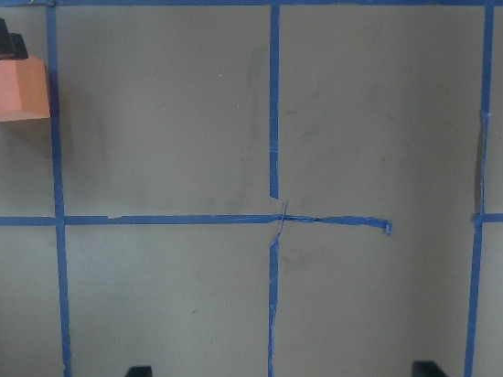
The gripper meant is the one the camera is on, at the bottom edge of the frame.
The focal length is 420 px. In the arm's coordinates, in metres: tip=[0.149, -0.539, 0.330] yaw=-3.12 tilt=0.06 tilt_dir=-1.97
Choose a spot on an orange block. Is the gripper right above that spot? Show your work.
Orange block: pixel (1, 91)
Where the gripper would land: (254, 256)
Gap right in the image ≈ -0.242 m
Gap up in the image ≈ 0.176 m
Image right, in the arm's axes = (cos(yaw), sin(yaw)) = (cos(-3.12), sin(-3.12)) = (-1.000, -0.022)
Image up, in the arm's axes = (-sin(yaw), cos(yaw)) = (0.022, -1.000)
Move = gap right · image right + gap up · image up = -0.242 · (-1.000, -0.022) + 0.176 · (0.022, -1.000) = (0.246, -0.171) m
Target = tip + move = (0.149, -0.539) + (0.246, -0.171) = (0.395, -0.710) m
Distance to move = √(0.246² + (-0.171)²) = 0.300 m
Lined up (within 0.02 m)? 0.300 ≥ 0.02, so no
